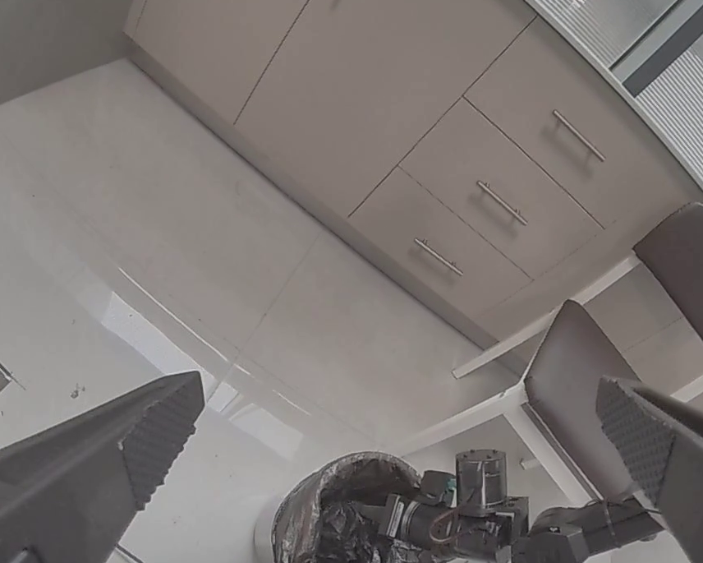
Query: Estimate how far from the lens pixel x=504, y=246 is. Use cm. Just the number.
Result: 98.4
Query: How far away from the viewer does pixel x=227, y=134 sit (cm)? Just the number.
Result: 109.5
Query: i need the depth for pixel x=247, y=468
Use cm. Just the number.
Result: 77.1
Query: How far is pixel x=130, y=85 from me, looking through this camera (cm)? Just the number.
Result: 101.6
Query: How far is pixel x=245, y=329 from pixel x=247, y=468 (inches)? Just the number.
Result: 11.1
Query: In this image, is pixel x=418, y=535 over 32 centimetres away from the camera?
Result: yep
